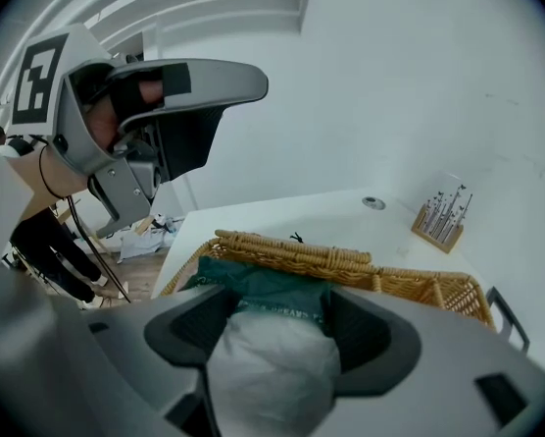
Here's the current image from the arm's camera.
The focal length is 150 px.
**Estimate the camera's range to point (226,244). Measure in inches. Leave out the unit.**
6.5

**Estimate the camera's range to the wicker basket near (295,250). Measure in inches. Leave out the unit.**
5.6

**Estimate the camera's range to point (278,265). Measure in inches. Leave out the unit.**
5.8

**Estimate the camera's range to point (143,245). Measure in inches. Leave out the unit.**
43.4

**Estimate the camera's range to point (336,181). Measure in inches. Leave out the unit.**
26.1

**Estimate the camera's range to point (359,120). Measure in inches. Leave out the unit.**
16.4

